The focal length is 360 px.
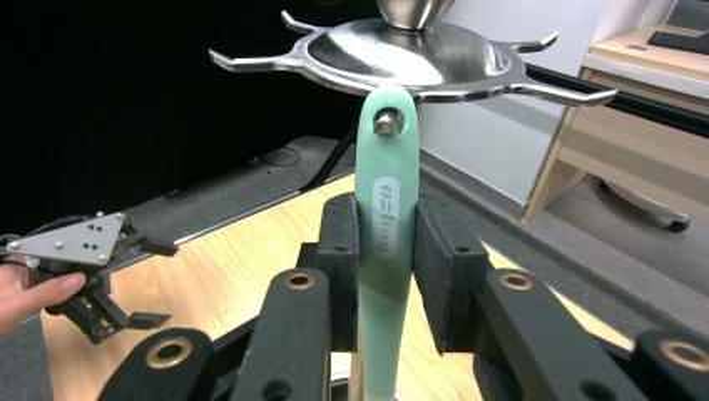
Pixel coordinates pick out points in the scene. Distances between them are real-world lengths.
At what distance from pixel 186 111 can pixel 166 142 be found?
157 mm

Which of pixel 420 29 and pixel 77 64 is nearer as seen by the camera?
pixel 420 29

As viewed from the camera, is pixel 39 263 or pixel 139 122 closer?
pixel 39 263

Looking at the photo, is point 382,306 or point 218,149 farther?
point 218,149

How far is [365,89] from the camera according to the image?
0.299ft

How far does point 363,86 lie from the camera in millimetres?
91

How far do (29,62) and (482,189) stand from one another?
5.657 ft

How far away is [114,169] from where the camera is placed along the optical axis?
1405mm

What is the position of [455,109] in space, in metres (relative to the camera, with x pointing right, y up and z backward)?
(0.457, 0.410, -1.613)

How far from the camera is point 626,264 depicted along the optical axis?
4.596 feet

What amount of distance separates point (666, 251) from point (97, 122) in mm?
2251

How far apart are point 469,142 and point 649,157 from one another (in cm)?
65.1

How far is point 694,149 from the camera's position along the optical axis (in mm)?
1072

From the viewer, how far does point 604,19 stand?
1148mm

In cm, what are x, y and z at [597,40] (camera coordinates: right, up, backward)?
(81.6, 53.6, -119.9)

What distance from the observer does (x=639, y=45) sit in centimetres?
119.3

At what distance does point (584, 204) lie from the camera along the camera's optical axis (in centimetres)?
170.1

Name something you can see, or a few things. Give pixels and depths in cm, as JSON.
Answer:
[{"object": "crown", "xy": [410, 54], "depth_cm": 11.4}, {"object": "handle", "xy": [385, 218], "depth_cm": 9.9}]
